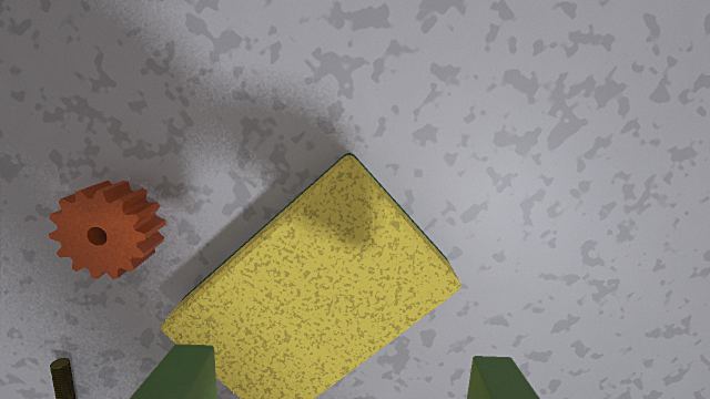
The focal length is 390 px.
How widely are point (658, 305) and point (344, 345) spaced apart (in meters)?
0.153

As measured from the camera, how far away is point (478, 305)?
188mm

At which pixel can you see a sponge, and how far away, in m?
[315, 289], 0.157 m

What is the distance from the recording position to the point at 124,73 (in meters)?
0.159

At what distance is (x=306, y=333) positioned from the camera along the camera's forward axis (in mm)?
163

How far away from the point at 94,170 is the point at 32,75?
43 mm

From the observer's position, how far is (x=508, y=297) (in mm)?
187

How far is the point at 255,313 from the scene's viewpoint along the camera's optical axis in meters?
0.160

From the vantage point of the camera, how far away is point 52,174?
0.559ft

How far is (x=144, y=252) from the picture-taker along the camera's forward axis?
16.2cm

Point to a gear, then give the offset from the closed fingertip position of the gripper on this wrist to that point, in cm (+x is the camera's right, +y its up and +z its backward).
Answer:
[118, 224], offset (-9.3, 3.4, -6.9)

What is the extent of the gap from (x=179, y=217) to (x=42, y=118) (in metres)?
0.069

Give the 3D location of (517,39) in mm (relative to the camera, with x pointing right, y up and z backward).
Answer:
(65, 64, -156)

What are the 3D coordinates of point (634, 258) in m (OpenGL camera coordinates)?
(0.130, -0.028, -0.181)

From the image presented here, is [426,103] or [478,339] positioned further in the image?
[478,339]

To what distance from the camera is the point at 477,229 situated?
17.7 cm

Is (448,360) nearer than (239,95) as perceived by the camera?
No

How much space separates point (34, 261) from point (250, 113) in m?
0.125
